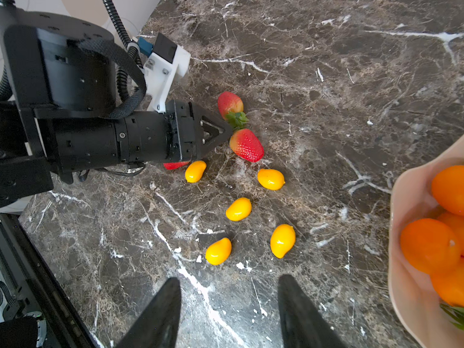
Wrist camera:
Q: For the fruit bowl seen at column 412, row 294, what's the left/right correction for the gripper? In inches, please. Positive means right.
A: 6
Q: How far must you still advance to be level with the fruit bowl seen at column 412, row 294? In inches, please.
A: 2
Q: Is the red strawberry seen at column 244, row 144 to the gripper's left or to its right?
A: right
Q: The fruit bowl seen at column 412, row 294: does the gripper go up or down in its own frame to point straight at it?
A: down
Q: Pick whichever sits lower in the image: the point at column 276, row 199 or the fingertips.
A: the fingertips
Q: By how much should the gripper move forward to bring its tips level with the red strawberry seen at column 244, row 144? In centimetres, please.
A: 22
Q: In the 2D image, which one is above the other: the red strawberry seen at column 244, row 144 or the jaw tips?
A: the red strawberry seen at column 244, row 144
